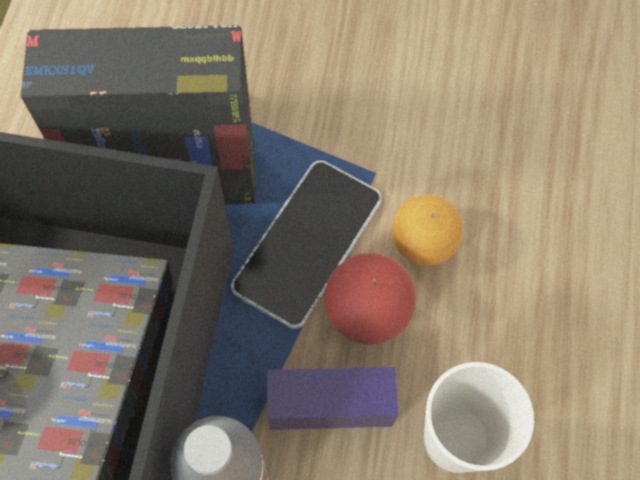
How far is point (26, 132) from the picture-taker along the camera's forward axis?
2.815 feet

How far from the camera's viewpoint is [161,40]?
26.04 inches

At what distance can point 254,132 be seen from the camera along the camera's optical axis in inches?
33.94

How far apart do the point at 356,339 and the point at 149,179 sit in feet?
0.73

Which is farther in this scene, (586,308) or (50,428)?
(586,308)

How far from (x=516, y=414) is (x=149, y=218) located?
350 millimetres

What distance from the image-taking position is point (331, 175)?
2.743ft

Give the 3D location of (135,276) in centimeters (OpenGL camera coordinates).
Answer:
(-15.2, -3.0, -70.9)

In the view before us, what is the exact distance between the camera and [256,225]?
82.4 cm

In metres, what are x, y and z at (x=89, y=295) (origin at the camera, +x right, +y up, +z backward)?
(-0.186, -0.045, -0.697)

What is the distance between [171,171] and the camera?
0.66 meters

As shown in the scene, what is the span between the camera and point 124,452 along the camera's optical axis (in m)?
0.74

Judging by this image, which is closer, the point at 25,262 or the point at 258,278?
the point at 25,262

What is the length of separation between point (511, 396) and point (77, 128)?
403 mm

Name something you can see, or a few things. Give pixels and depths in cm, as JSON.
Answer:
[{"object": "phone", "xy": [306, 244], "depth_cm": 80.8}, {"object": "box", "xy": [147, 95], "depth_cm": 64.6}]

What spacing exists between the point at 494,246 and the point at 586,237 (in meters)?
0.09

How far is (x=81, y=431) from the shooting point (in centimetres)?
61.9
